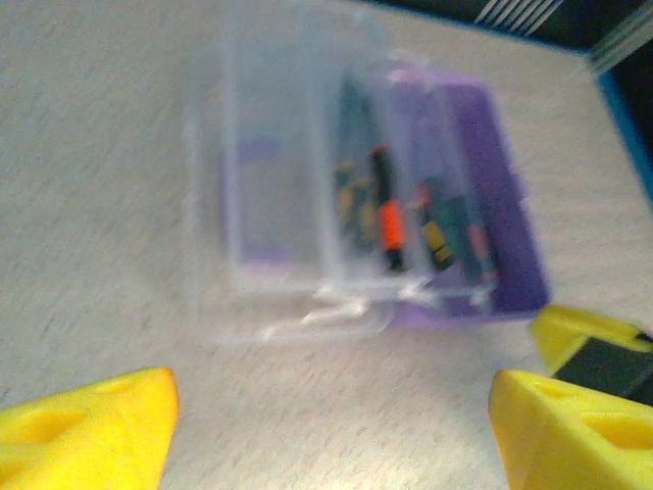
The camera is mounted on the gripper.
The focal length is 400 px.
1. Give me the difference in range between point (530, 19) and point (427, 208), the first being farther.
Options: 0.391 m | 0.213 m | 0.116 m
0.213 m
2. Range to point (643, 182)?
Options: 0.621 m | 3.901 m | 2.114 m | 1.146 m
0.621 m
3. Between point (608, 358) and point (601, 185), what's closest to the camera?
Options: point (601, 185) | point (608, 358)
point (608, 358)
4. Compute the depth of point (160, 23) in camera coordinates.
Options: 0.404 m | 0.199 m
0.404 m
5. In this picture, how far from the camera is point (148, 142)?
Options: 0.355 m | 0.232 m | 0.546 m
0.355 m
